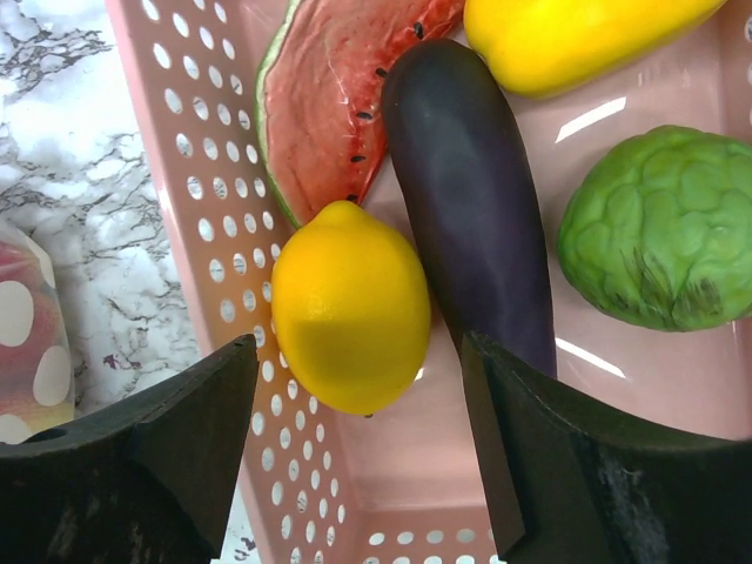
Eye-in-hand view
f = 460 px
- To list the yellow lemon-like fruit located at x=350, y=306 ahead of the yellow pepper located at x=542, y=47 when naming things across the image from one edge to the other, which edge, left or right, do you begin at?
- left
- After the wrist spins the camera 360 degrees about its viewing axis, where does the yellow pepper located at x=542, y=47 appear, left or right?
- right
